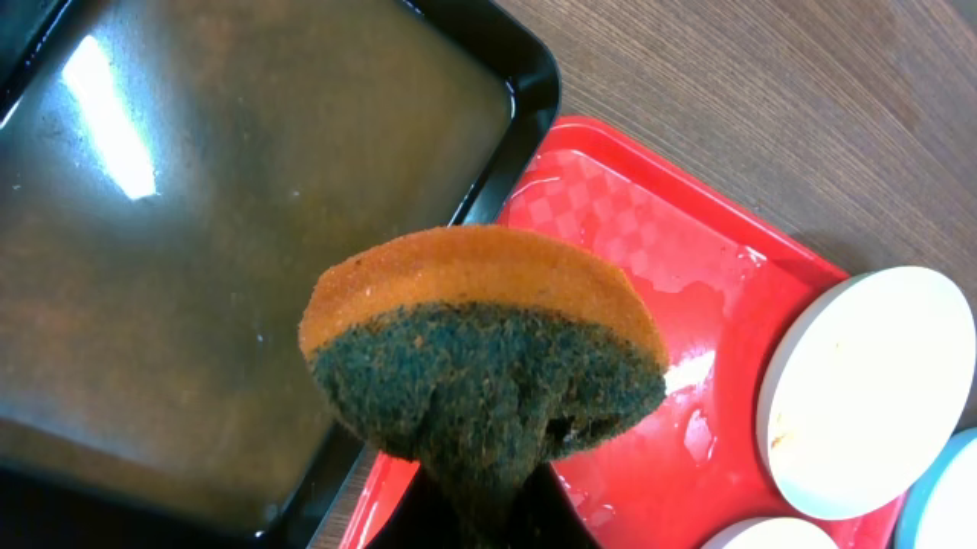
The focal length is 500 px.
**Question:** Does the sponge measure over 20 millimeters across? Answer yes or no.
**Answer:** Yes

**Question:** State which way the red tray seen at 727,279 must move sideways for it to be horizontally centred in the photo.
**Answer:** left

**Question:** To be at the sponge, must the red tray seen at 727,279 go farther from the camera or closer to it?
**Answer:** closer

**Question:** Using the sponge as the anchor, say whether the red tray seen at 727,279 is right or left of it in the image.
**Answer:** right

